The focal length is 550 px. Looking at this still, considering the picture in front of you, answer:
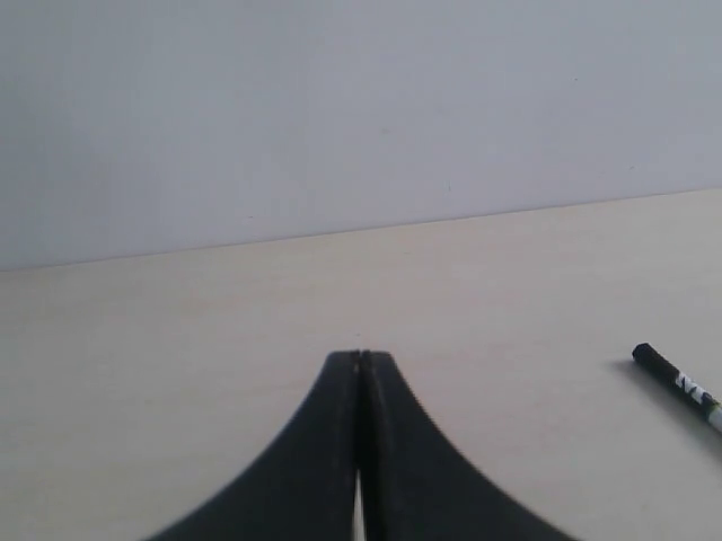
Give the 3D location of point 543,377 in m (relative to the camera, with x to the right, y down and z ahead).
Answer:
(0.141, 0.101, 0.428)

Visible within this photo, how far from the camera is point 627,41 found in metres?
0.633

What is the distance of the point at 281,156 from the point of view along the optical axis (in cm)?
65.1

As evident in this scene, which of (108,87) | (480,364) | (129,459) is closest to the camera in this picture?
(129,459)

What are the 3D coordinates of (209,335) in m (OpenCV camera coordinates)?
(-0.140, 0.084, 0.522)

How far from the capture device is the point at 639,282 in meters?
0.541

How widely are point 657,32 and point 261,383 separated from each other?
1.882ft

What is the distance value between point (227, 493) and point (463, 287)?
0.505 m

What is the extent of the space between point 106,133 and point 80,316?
7.89 inches

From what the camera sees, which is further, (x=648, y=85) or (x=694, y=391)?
(x=648, y=85)

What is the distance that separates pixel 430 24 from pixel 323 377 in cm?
56.6

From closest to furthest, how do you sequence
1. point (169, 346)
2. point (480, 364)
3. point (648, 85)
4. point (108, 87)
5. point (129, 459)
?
point (129, 459) → point (480, 364) → point (169, 346) → point (108, 87) → point (648, 85)

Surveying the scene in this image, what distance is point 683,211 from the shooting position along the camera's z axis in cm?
68.2

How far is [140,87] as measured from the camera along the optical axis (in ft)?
1.955

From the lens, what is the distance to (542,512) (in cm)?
32.5

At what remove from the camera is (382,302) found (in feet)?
1.795

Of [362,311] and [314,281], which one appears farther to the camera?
[314,281]

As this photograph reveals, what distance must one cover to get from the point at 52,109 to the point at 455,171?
45.9 centimetres

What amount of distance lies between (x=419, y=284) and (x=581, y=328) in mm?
162

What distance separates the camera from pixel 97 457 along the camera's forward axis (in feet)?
1.293

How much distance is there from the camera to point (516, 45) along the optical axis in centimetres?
62.0

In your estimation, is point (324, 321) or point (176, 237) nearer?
point (324, 321)

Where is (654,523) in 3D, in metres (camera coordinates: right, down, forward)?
(0.165, 0.155, 0.312)
